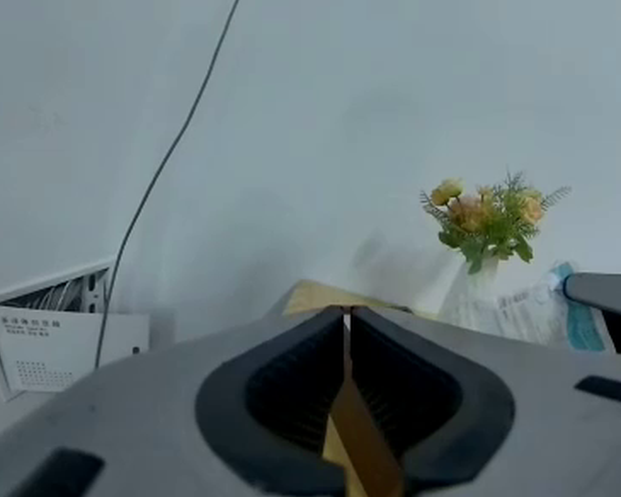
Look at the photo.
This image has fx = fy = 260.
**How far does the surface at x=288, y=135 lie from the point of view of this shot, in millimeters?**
About 516 millimeters.

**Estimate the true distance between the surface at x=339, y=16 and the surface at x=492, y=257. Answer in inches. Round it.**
Roughly 24 inches.

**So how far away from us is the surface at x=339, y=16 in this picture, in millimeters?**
429 millimeters from the camera.

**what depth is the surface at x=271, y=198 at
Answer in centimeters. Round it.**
I'd estimate 55 centimeters.

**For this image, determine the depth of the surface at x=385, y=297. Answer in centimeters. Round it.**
Roughly 57 centimeters from the viewpoint.

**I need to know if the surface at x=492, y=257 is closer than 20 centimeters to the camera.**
No.

